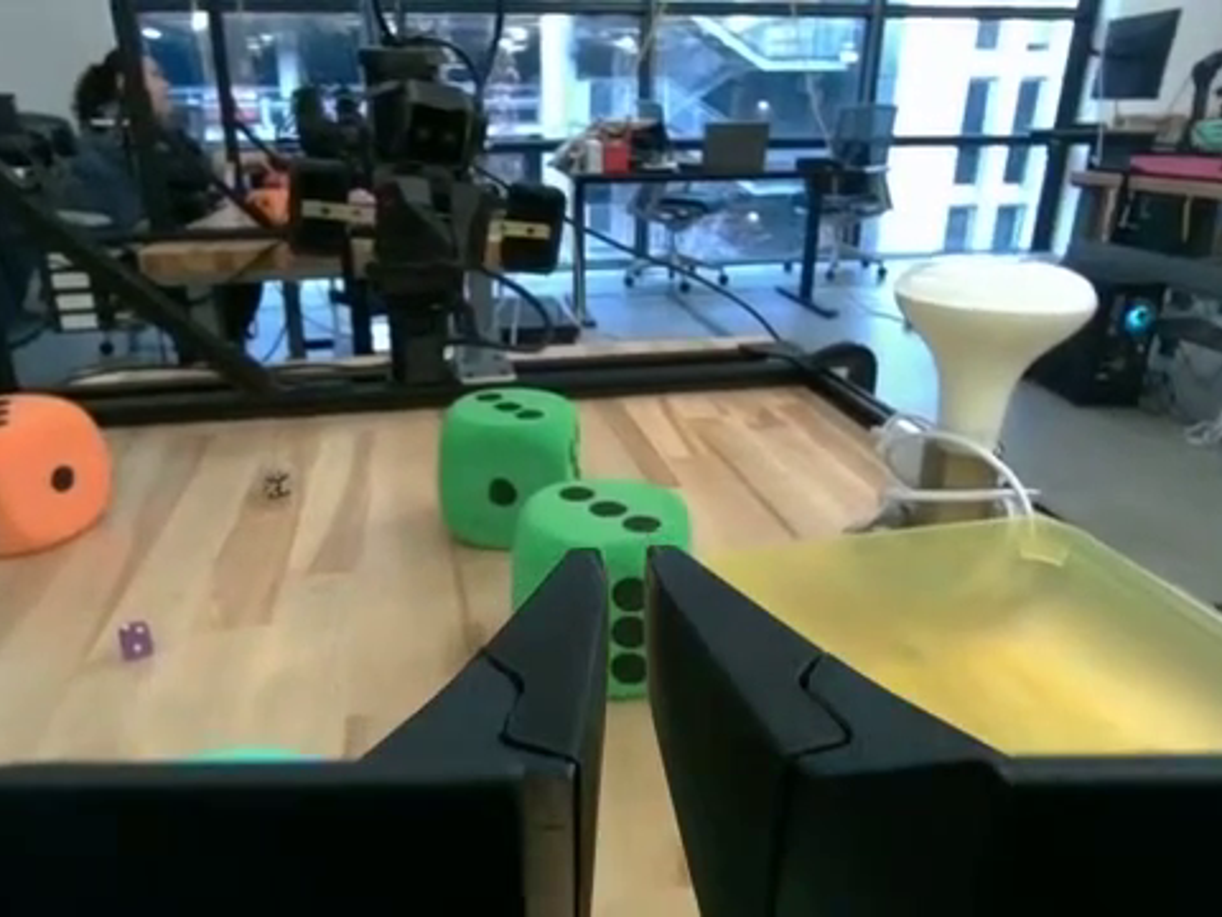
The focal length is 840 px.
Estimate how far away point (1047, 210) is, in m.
4.525
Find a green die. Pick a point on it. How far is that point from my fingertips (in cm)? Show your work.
Where the fingertips would meet: at (643, 600), depth ≈ 10.9 cm
Green die: at (510, 436), depth ≈ 48.2 cm
Forward = object depth - fingertip depth = 48.2 - 10.9 = 37.3 cm
Right of the fingertips ≈ -4.0 cm
Down from the fingertips ≈ -3.1 cm
Total distance = √(forward² + right² + down²) = √(37.3² + (-4.0)² + (-3.1)²) = 37.6 cm
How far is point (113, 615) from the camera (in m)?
0.445
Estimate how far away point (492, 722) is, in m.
0.063
